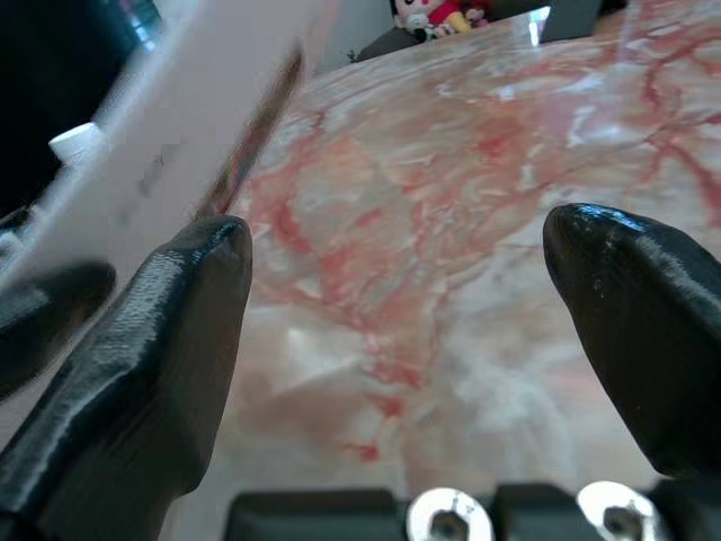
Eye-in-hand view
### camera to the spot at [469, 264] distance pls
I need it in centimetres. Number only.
27

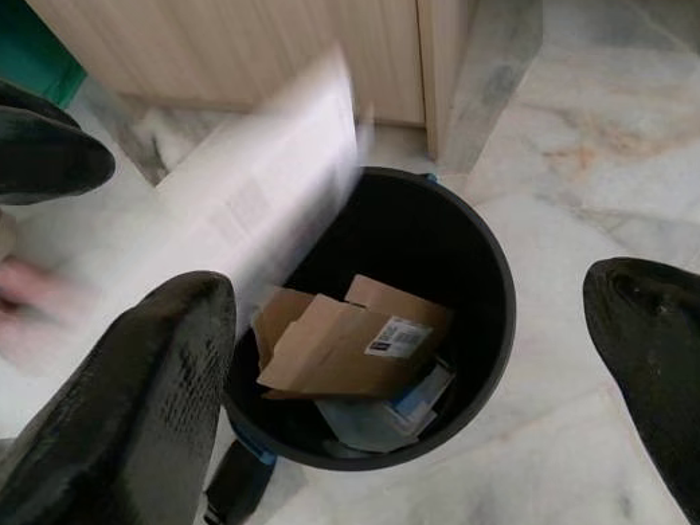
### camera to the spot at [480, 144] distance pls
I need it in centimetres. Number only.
84

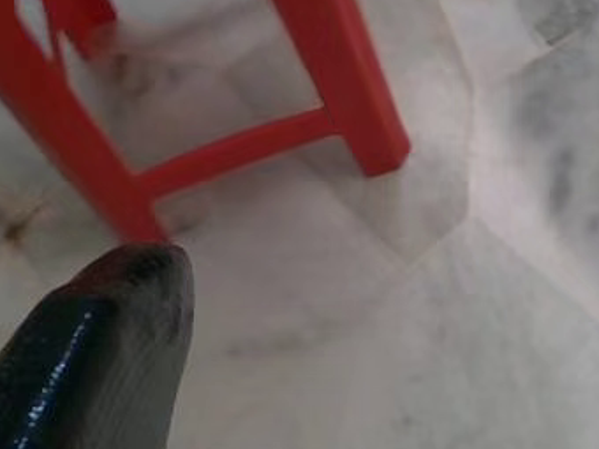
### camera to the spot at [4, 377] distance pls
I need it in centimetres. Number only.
6

